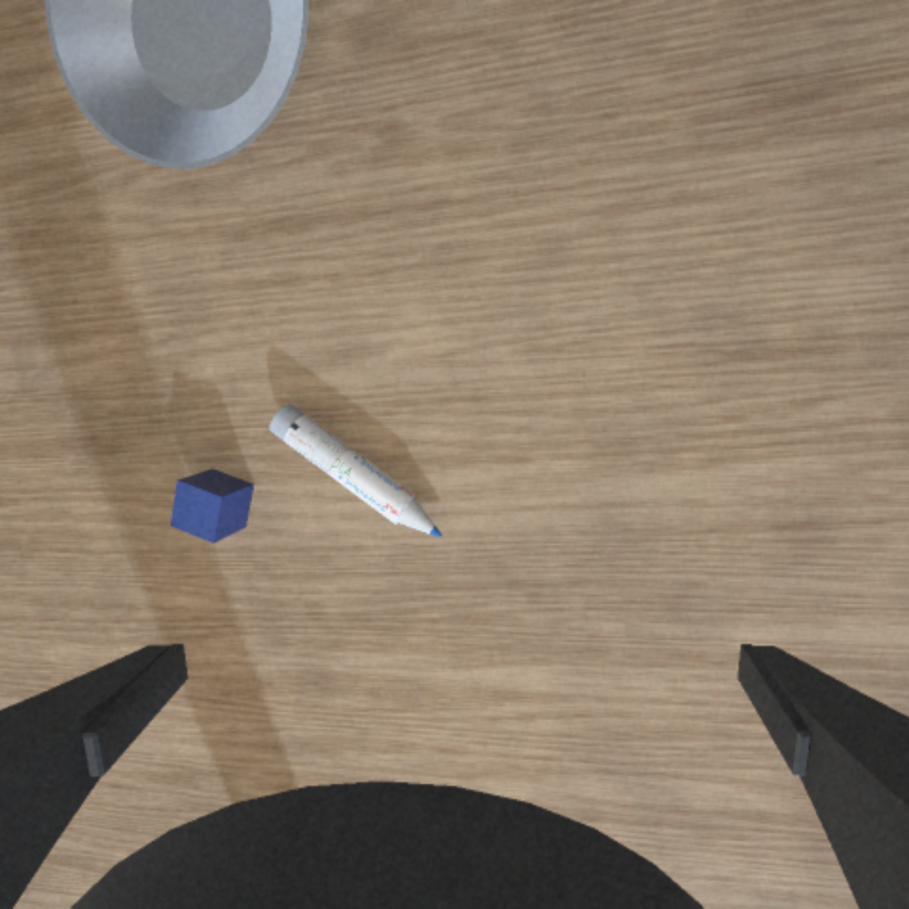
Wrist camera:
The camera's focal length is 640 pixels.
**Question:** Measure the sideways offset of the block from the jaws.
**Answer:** 160 mm left.

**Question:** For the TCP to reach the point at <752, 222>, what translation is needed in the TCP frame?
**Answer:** 117 mm right / 100 mm up / 198 mm forward.

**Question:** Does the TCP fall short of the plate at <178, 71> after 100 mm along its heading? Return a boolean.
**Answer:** True

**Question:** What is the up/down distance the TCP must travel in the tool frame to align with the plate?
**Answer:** 181 mm up.

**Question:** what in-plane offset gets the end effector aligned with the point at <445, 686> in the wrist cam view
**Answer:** 33 mm left / 156 mm down.

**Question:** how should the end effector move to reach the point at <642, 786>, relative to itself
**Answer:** 81 mm right / 203 mm down / 198 mm forward.

